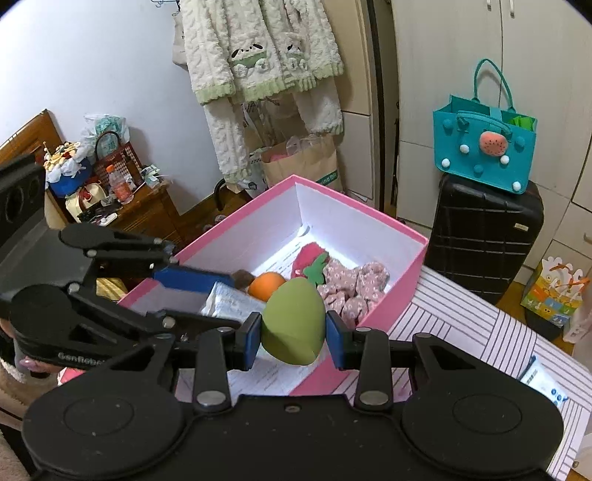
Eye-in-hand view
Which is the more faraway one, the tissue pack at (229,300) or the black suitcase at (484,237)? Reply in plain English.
The black suitcase, I'd say.
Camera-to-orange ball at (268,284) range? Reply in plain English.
About 343 millimeters from the camera.
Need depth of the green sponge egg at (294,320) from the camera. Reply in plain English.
About 138 millimeters from the camera.
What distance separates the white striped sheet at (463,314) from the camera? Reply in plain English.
That's 303 millimeters.
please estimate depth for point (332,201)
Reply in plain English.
Roughly 340 millimeters from the viewpoint.
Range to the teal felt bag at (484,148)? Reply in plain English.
544 millimeters or so.
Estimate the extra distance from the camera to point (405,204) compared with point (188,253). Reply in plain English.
By about 798 millimeters.
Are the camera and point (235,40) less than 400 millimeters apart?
no
